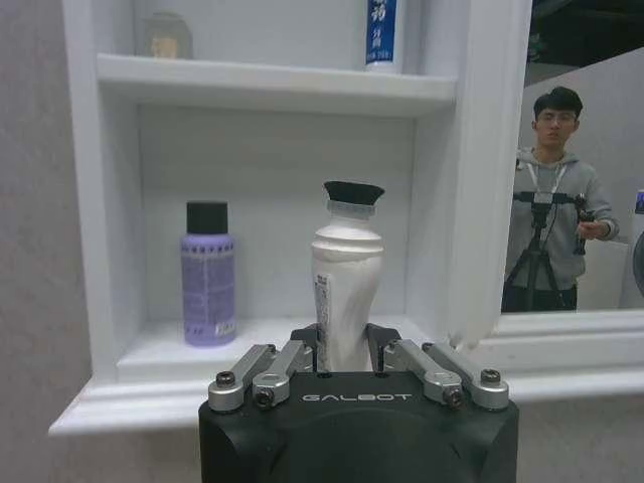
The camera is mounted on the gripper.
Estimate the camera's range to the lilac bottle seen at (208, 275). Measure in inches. The lilac bottle seen at (208, 275) sits about 12.7in away.
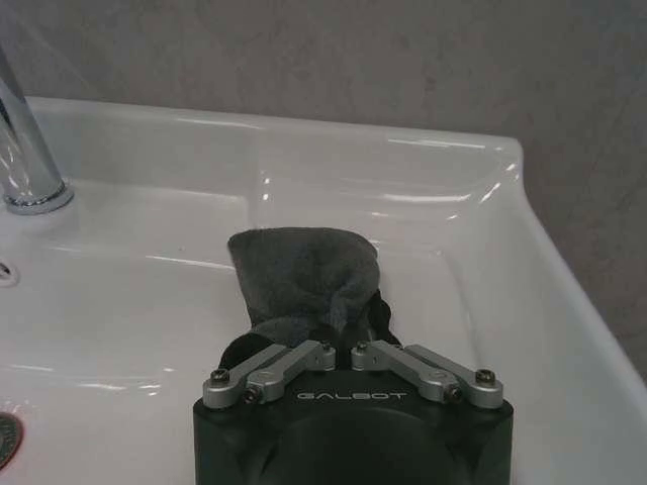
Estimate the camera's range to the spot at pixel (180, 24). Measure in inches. The spot at pixel (180, 24) sits about 11.7in away.
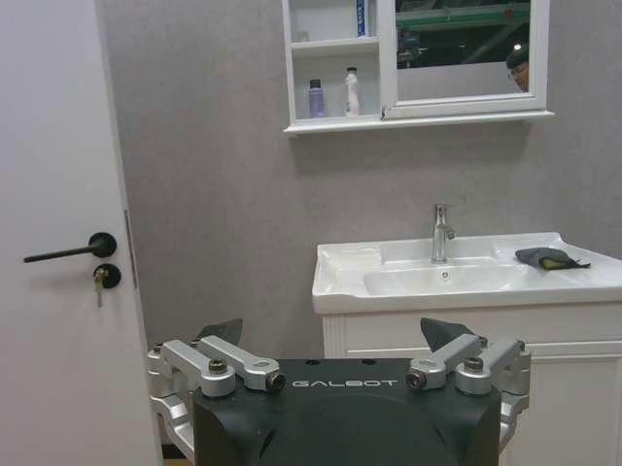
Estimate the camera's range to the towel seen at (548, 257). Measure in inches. The towel seen at (548, 257) sits about 42.1in away.
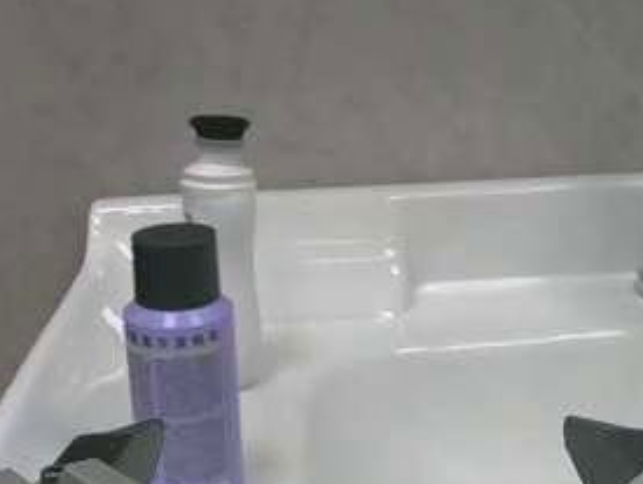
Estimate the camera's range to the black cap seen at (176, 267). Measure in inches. The black cap seen at (176, 267) sits about 13.8in away.
